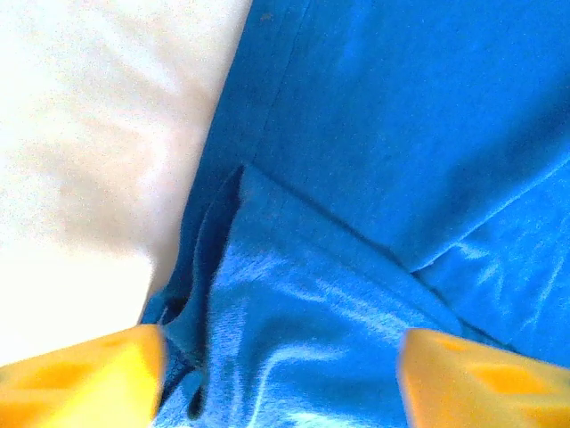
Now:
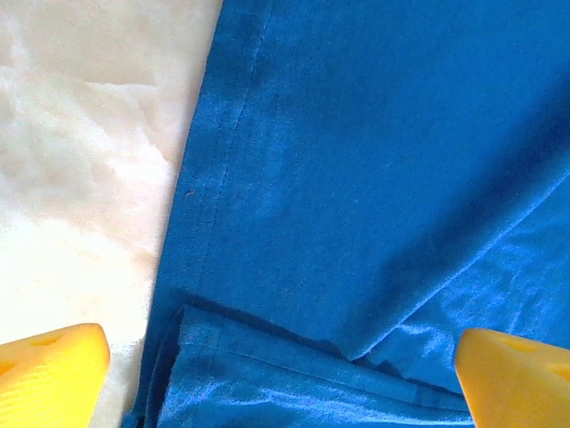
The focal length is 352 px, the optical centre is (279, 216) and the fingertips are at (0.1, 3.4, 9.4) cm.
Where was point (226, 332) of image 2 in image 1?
[288, 204]
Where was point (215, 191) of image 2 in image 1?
[295, 23]
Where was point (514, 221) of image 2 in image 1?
out of view
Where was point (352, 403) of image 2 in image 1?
[407, 322]
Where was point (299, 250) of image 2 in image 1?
[370, 128]
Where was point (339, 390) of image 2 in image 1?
[398, 303]
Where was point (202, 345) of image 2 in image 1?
[263, 210]
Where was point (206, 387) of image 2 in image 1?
[265, 261]
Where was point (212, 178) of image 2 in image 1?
[293, 5]
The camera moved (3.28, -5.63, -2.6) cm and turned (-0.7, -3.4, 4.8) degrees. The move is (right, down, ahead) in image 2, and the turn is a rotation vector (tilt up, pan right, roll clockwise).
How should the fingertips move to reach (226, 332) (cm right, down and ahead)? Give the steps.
Match in image 1: (288, 204)
Lens distortion: small
Corrected for the turn = (288, 204) rotated by (0.7, 3.4, -4.8) degrees = (308, 198)
Parallax in y = 198 − 332 = -134 px
Pixels from centre = 198 − 216 = -18 px
Depth = (focal length × move down − pixels from centre × move ahead) / parallax = (352 × (-5.63) − (-18) × (-2.6)) / (-134) = (-1981.76 − 46.8) / (-134) = -2028.56 / (-134) = 15.1 cm
Right of the camera = (x − centre x) × depth / focal length = (226 − 279) × 15.1 / 352 = -2.3 cm
Down from the camera = (y − centre y) × depth / focal length = (332 − 216) × 15.1 / 352 = 5.0 cm
Offset = (right, down, depth) − fingertips = (-2.3, 5.0, 15.1) − (0.1, 3.4, 9.4) = (-2.4, 1.6, 5.7) cm
Between the fingers? no
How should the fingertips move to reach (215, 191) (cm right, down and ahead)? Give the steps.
Match in image 1: (295, 23)
Lens distortion: small
Corrected for the turn = (295, 23) rotated by (0.7, 3.4, -4.8) degrees = (300, 15)
Parallax in y = 15 − 191 = -176 px
Pixels from centre = 15 − 216 = -201 px
Depth = (focal length × move down − pixels from centre × move ahead) / parallax = (352 × (-5.63) − (-201) × (-2.6)) / (-176) = (-1981.76 − 522.6) / (-176) = -2504.36 / (-176) = 14.2 cm
Right of the camera = (x − centre x) × depth / focal length = (215 − 279) × 14.2 / 352 = -2.6 cm
Down from the camera = (y − centre y) × depth / focal length = (191 − 216) × 14.2 / 352 = -1.0 cm
Offset = (right, down, depth) − fingertips = (-2.6, -1.0, 14.2) − (0.1, 3.4, 9.4) = (-2.7, -4.4, 4.8) cm
Between the fingers? no
